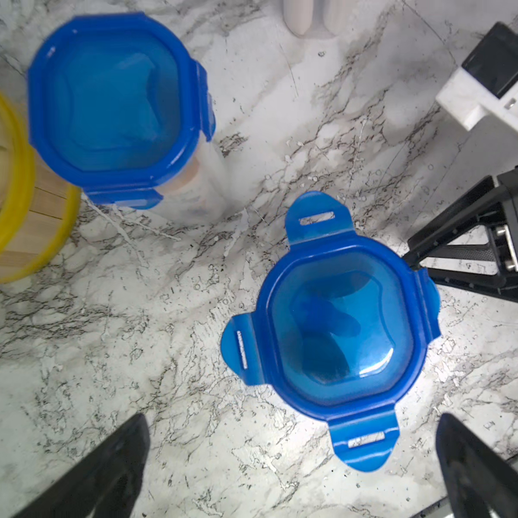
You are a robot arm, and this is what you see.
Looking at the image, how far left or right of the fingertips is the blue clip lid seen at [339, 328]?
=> right 2.5 cm
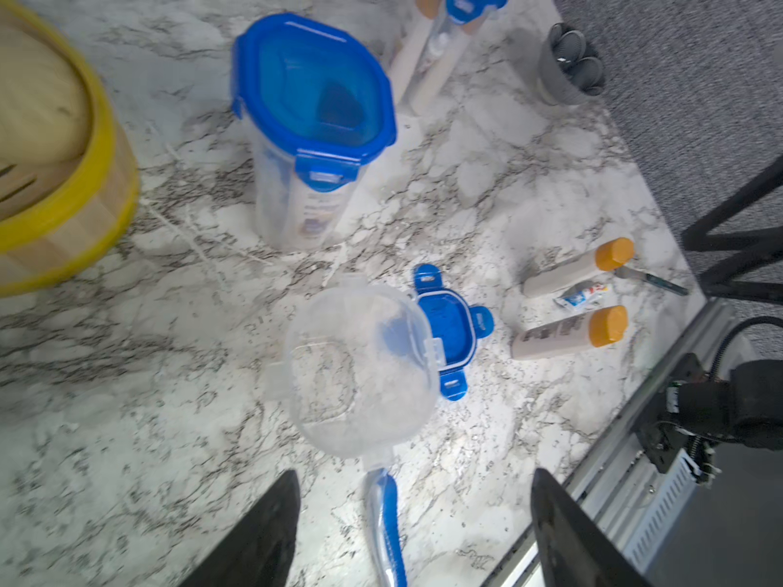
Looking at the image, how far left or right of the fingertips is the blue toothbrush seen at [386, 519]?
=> left 1.8 cm
